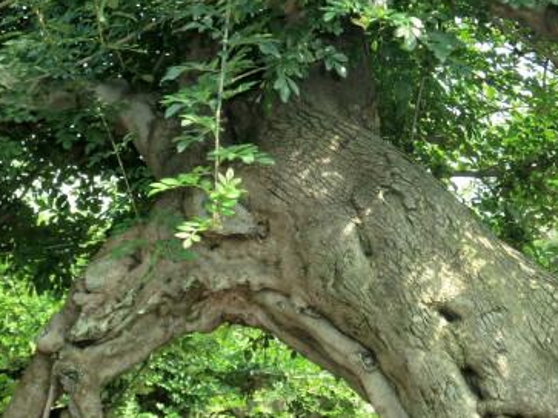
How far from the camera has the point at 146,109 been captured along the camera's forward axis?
21.9 ft

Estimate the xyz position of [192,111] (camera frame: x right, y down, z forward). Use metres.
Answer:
(-0.39, -0.45, 5.23)

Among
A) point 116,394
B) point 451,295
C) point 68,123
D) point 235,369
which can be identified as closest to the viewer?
point 451,295

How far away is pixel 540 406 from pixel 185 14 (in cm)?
255

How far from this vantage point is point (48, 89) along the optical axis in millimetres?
6425

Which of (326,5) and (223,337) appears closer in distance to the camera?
(326,5)

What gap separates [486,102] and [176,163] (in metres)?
2.32

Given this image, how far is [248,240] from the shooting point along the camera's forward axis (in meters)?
6.24

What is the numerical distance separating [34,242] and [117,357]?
1790mm

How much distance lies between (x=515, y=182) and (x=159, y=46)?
2398mm

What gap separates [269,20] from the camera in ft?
19.4

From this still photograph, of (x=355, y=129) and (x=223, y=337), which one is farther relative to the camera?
(x=223, y=337)

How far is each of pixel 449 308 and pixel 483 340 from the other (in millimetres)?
246

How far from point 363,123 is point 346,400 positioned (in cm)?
556

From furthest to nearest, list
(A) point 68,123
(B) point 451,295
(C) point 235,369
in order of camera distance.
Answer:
1. (C) point 235,369
2. (A) point 68,123
3. (B) point 451,295

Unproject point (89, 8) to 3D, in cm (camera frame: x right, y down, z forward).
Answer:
(-102, -108, 619)

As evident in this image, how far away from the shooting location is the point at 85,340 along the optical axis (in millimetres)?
6523

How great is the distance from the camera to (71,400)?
658 cm

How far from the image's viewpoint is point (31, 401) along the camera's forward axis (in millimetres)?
6806

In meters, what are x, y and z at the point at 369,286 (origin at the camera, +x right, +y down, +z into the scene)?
(0.46, 0.40, 5.78)

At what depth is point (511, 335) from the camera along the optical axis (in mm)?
5497

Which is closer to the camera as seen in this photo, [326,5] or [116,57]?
[326,5]

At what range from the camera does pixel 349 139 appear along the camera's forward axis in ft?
20.6
